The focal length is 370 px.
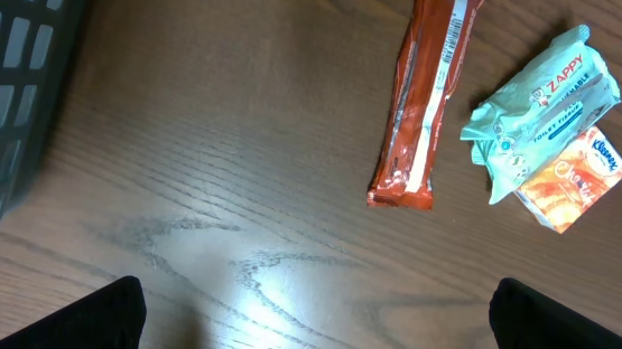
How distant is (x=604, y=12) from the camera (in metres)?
0.277

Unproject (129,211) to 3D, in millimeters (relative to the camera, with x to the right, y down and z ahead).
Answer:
(-141, 29, 284)

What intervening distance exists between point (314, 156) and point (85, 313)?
0.219 m

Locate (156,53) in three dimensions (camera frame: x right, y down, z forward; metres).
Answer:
(-0.112, -0.088, 0.263)

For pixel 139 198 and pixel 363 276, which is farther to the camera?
pixel 363 276

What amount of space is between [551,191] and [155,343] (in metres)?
0.341

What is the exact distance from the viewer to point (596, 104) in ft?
0.833

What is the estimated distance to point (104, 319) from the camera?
8.3cm

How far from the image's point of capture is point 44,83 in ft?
0.740

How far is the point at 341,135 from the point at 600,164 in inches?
7.75

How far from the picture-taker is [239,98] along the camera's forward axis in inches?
10.73

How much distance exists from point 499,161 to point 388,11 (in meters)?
0.138

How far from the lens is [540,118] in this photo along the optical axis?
0.832ft

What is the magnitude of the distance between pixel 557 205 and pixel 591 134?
5.8 centimetres

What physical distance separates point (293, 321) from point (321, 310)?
0.085 feet

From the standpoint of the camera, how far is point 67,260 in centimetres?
28.9

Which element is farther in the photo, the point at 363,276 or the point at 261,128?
the point at 363,276

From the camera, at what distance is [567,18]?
276 mm

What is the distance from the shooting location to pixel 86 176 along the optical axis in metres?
0.277

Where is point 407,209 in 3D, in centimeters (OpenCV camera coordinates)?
(7.9, 2.9, 29.9)

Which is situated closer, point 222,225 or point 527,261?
point 222,225
